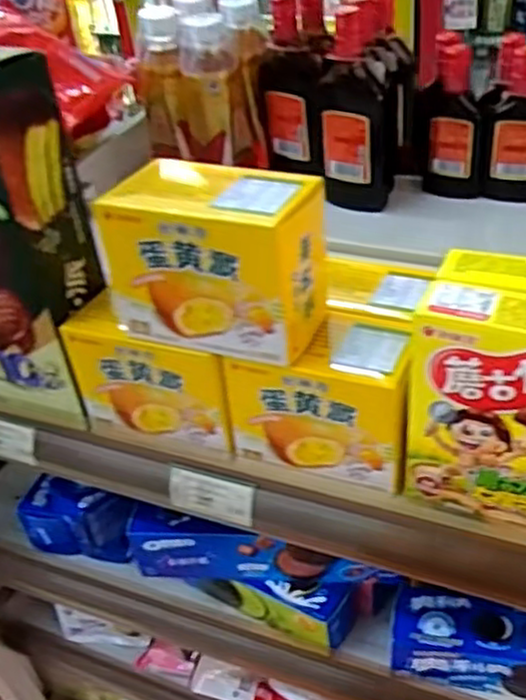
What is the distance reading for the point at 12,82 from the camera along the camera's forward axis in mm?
407

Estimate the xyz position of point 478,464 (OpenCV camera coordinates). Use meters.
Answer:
(0.117, 0.063, 0.382)

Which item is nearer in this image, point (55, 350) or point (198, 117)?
point (55, 350)

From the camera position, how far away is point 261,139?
0.91 meters

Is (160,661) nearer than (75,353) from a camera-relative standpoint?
No

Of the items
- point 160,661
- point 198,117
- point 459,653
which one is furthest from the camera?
point 198,117

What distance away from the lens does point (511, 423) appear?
14.02 inches

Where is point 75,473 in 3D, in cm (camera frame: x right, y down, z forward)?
(-13.7, 9.2, 54.2)

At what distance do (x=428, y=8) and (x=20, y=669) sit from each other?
5.794ft

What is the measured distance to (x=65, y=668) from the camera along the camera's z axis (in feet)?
2.82

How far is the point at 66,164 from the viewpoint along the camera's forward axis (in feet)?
1.49

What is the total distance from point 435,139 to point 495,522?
0.53 meters

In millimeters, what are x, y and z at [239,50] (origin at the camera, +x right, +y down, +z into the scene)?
(-24, -339, 854)

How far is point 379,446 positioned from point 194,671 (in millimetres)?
390

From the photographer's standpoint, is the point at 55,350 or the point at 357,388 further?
the point at 55,350

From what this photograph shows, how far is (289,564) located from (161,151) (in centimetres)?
55.7

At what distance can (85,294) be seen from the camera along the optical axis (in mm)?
484

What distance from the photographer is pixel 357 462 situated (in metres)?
0.43

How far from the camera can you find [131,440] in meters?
0.50

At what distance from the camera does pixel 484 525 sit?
0.41 meters

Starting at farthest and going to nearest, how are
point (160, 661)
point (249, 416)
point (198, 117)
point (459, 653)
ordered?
point (198, 117) > point (160, 661) > point (459, 653) > point (249, 416)

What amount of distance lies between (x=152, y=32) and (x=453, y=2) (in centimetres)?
131.5

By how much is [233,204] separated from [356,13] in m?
0.45
